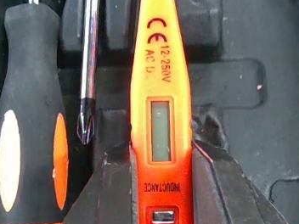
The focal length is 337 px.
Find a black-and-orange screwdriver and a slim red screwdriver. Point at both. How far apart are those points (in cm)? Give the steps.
Black-and-orange screwdriver: pixel (28, 177), depth ~ 9.9 cm
Slim red screwdriver: pixel (160, 92), depth ~ 9.0 cm
Difference across the image ~ 4.5 cm
Depth difference = 9.9 - 9.0 = 0.9 cm
Distance = sqrt(difference across the image**2 + depth difference**2) = sqrt(4.5**2 + 0.9**2) = 4.6 cm
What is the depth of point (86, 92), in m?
0.111
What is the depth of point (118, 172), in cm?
7.7
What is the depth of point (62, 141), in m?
0.106
